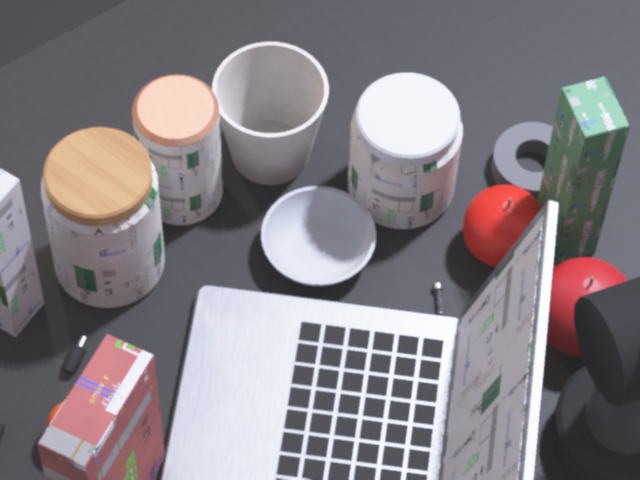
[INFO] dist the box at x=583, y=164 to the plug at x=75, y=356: 0.41 m
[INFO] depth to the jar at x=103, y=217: 1.44 m
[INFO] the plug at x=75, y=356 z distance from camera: 1.52 m
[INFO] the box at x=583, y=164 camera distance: 1.46 m
